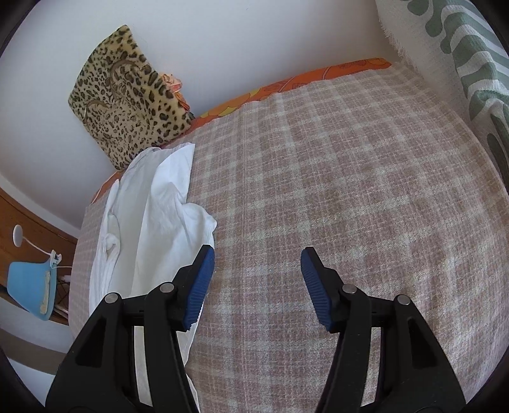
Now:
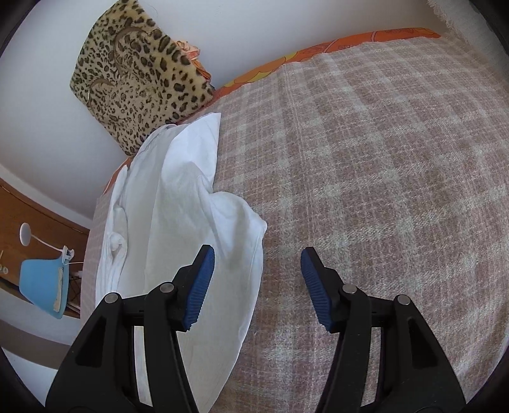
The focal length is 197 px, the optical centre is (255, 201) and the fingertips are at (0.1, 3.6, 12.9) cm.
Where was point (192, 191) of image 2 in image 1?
[171, 203]
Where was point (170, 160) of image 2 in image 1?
[156, 181]
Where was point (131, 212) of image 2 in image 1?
[122, 221]
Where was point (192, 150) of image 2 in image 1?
[173, 174]
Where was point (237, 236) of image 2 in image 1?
[199, 232]
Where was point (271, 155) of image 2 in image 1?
[225, 180]
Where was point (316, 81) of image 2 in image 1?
[264, 121]
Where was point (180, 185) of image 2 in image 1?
[163, 199]
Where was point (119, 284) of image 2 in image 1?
[109, 287]
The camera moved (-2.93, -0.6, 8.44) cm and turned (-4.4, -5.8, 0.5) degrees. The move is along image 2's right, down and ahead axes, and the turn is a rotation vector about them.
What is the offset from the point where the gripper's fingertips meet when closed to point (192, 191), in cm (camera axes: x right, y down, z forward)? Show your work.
In image 1: (171, 203)
Lens distortion: small
Corrected for the turn = (171, 203) rotated by (4.4, 5.8, -0.5) degrees = (193, 189)
Disparity in y = 189 - 191 = -2 px, too small to triangulate
Depth ~ 17.2 cm
Right of the camera ~ -5.7 cm
Down from the camera ~ -0.9 cm
Offset = (right, down, depth) - fingertips = (-5.7, -0.9, 17.2) - (0.1, 3.6, 12.9) = (-5.8, -4.5, 4.3) cm
If I closed now, would that point be between the fingertips? no
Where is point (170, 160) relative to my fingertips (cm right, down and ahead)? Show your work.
In image 1: (156, 181)
Lens distortion: small
Corrected for the turn = (156, 181) rotated by (4.4, 5.8, -0.5) degrees = (179, 168)
Disparity in x = 179 - 170 = 9 px, too small to triangulate
Depth ~ 19.6 cm
Right of the camera ~ -9.3 cm
Down from the camera ~ -4.4 cm
Offset = (right, down, depth) - fingertips = (-9.3, -4.4, 19.6) - (0.1, 3.6, 12.9) = (-9.4, -8.0, 6.7) cm
If I closed now, would that point be between the fingertips? no
